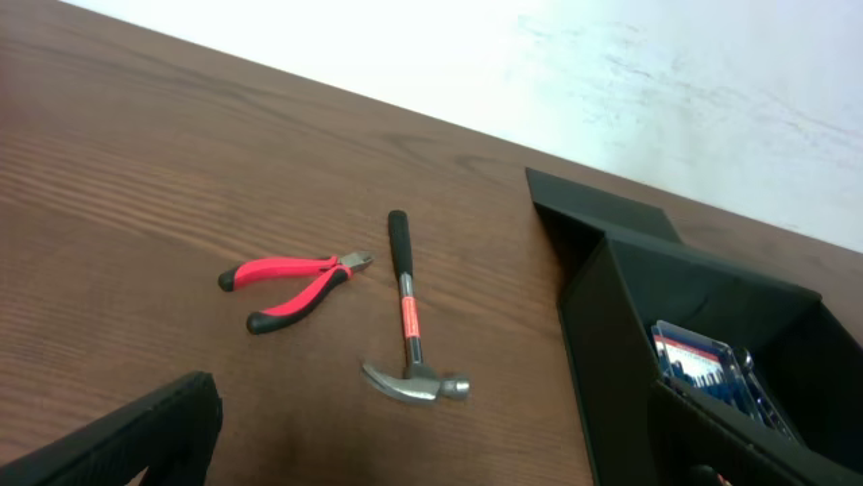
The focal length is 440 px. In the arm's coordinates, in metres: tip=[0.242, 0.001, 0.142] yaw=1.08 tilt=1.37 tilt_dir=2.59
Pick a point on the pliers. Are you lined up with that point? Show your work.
Pliers: pixel (314, 292)
Where the gripper would land if lowered straight down: below the image
Offset right in the image ≈ -0.041 m
Offset up in the image ≈ 0.156 m
Image right, in the arm's axes = (cos(yaw), sin(yaw)) = (cos(1.08), sin(1.08)) = (0.471, 0.882)
Image up, in the arm's axes = (-sin(yaw), cos(yaw)) = (-0.882, 0.471)
Move = offset right · image right + offset up · image up = -0.041 · (0.471, 0.882) + 0.156 · (-0.882, 0.471) = (-0.157, 0.037) m
Goal = tip + move = (0.242, 0.001) + (-0.157, 0.037) = (0.085, 0.038) m
Distance to move = √((-0.157)² + 0.037²) = 0.161 m
Lined up (within 0.02 m)? 0.161 ≥ 0.02, so no
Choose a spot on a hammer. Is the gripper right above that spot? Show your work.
Hammer: pixel (409, 316)
Where the gripper would land if lowered straight down: below the image
Offset right in the image ≈ 0.024 m
Offset up in the image ≈ 0.154 m
Image right, in the arm's axes = (cos(yaw), sin(yaw)) = (cos(1.08), sin(1.08)) = (0.471, 0.882)
Image up, in the arm's axes = (-sin(yaw), cos(yaw)) = (-0.882, 0.471)
Move = offset right · image right + offset up · image up = 0.024 · (0.471, 0.882) + 0.154 · (-0.882, 0.471) = (-0.125, 0.094) m
Goal = tip + move = (0.242, 0.001) + (-0.125, 0.094) = (0.117, 0.095) m
Distance to move = √((-0.125)² + 0.094²) = 0.156 m
Lined up (within 0.02 m)? 0.156 ≥ 0.02, so no
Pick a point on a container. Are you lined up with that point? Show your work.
Container: pixel (608, 311)
Where the gripper would land if lowered straight down: below the image
Offset right in the image ≈ 0.153 m
Offset up in the image ≈ 0.153 m
Image right, in the arm's axes = (cos(yaw), sin(yaw)) = (cos(1.08), sin(1.08)) = (0.471, 0.882)
Image up, in the arm's axes = (-sin(yaw), cos(yaw)) = (-0.882, 0.471)
Move = offset right · image right + offset up · image up = 0.153 · (0.471, 0.882) + 0.153 · (-0.882, 0.471) = (-0.063, 0.207) m
Goal = tip + move = (0.242, 0.001) + (-0.063, 0.207) = (0.179, 0.208) m
Distance to move = √((-0.063)² + 0.207²) = 0.216 m
Lined up (within 0.02 m)? 0.216 ≥ 0.02, so no
